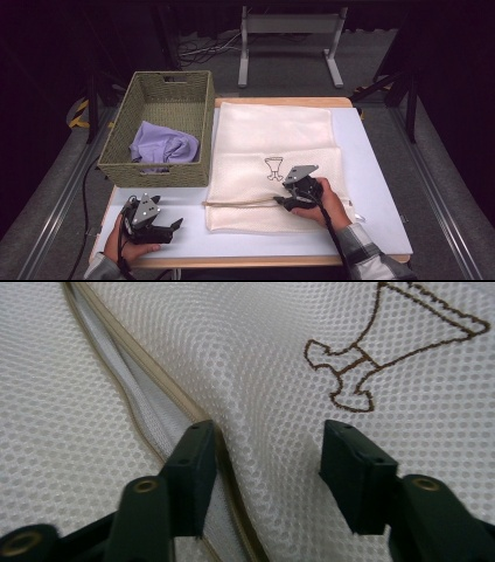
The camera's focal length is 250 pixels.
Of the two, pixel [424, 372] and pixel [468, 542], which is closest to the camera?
Pixel [468, 542].

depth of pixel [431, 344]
13.2 cm.

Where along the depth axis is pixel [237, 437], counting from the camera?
10.3 cm.

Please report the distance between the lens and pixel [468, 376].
10.8 cm.

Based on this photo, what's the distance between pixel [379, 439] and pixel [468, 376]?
4.5 cm.

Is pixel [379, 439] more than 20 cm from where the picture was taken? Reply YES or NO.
NO.

